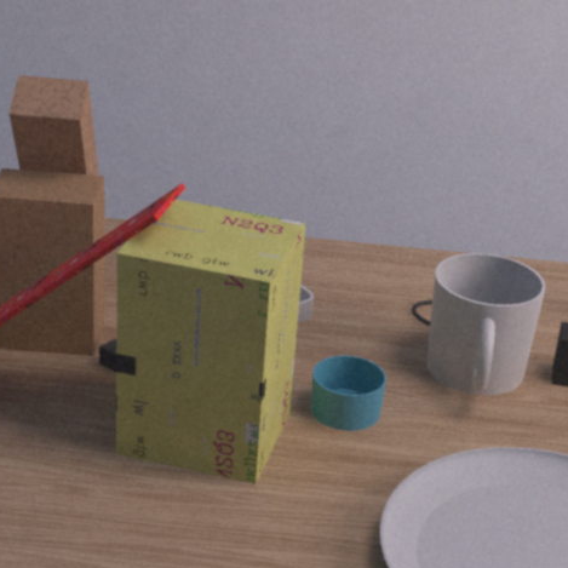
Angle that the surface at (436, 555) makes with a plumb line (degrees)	90 deg
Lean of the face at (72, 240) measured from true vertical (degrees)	0 deg
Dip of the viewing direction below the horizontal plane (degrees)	29 deg
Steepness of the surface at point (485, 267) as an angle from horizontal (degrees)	88 deg
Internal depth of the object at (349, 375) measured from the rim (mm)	29mm
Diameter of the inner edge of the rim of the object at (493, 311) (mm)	80mm
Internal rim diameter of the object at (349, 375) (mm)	51mm
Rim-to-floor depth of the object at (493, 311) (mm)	75mm
